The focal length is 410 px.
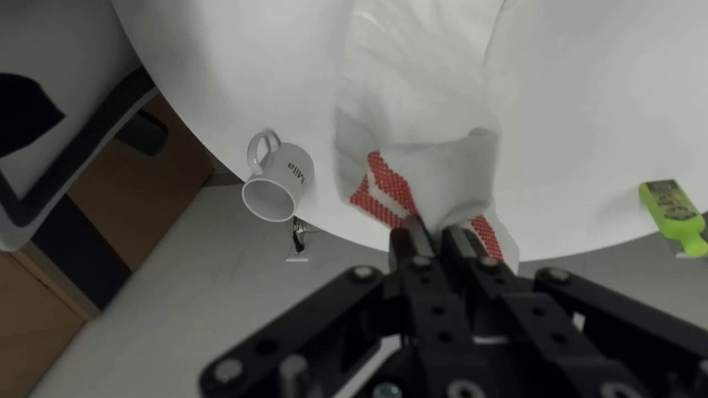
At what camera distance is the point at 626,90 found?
0.473 metres

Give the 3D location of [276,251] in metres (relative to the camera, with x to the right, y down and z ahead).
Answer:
(-0.252, 0.160, 1.292)

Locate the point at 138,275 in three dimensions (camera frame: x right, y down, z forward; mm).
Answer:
(-718, 245, 1343)

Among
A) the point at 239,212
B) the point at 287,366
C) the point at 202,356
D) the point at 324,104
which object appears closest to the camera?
the point at 287,366

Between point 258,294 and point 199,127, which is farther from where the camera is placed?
point 258,294

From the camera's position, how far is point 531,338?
0.292 ft

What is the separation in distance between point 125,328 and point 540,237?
112.6 centimetres

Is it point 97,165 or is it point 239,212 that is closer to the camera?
point 97,165

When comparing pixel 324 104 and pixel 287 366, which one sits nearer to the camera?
pixel 287 366

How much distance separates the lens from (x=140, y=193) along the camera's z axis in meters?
1.383

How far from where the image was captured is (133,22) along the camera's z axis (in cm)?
56.0

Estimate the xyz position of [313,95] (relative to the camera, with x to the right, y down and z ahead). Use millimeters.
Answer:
(-59, -148, 569)

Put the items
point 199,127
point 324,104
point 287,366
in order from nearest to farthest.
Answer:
point 287,366 → point 324,104 → point 199,127

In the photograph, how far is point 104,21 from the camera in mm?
546

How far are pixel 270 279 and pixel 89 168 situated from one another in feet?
2.089

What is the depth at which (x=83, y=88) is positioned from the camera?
0.539 m

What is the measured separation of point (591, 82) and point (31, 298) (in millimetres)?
1339

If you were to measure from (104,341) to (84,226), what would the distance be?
1.099 ft

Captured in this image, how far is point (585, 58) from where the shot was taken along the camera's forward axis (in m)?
0.462

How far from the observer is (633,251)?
38.82 inches

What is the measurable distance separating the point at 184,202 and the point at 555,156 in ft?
4.611

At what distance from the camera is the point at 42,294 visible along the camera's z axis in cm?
109.6

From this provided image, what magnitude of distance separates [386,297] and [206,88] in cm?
56.9
